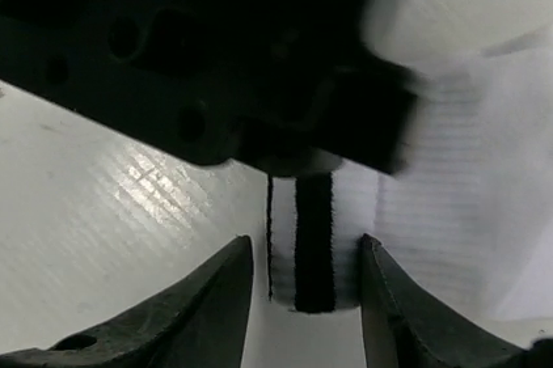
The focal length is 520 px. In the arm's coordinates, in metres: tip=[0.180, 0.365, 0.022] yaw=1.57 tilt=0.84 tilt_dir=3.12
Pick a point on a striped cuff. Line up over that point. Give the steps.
Striped cuff: pixel (315, 250)
Going straight down, the gripper lands at: (304, 251)
Offset right in the image ~ 0.003 m
Offset up in the image ~ 0.000 m
Image right, in the arm's axes = (cos(yaw), sin(yaw)) = (cos(1.57), sin(1.57)) = (0.001, 1.000)
Image up, in the arm's axes = (-sin(yaw), cos(yaw)) = (-1.000, 0.001)
Move = offset right * image right + offset up * image up = 0.003 * (0.001, 1.000) + 0.000 * (-1.000, 0.001) = (0.000, 0.003) m
New position = tip + move = (0.180, 0.365) + (0.000, 0.003) = (0.180, 0.368) m
Length of the move = sqrt(0.000**2 + 0.003**2) = 0.003 m
Already lined up (within 0.02 m)? 0.003 < 0.02, so yes
